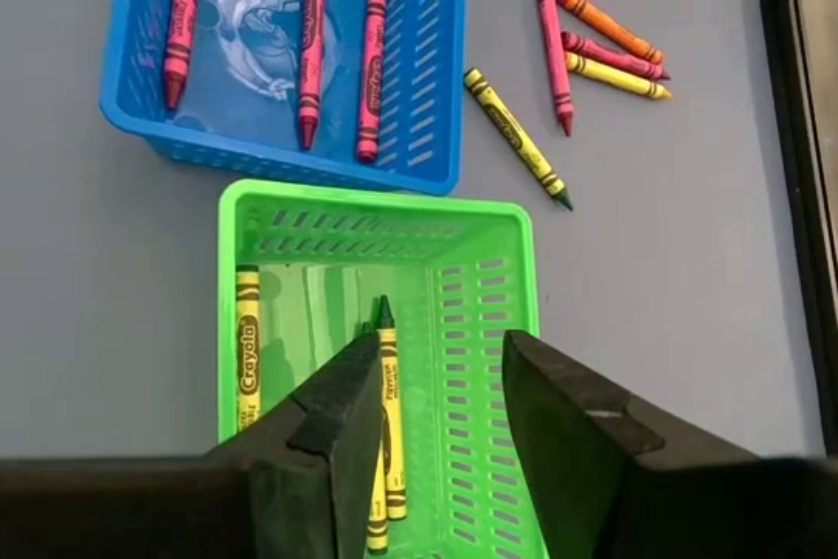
What up/down adjustment of the end effector, in its own frame, centers it on the blue tray at (427, 93)?
Answer: 0.054 meters up
Compute the lateral displacement of the yellow crayon at (247, 336) from the center of the fingertips.
Answer: 0.062 meters left
need to line the fingers up with the green tray at (481, 295), which way, left or right?
Answer: right
How far in the gripper's pointing direction does the blue tray at (427, 93) lie beyond the fingertips?
Answer: 0.112 meters
